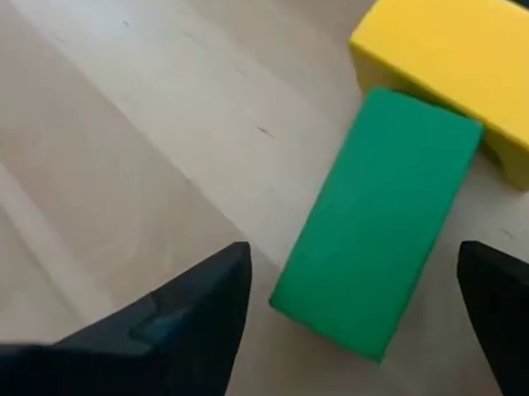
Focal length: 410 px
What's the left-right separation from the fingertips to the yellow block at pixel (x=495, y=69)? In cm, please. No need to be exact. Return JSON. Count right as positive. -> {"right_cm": 3}
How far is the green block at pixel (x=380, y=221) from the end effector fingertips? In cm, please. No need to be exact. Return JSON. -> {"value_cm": 2}
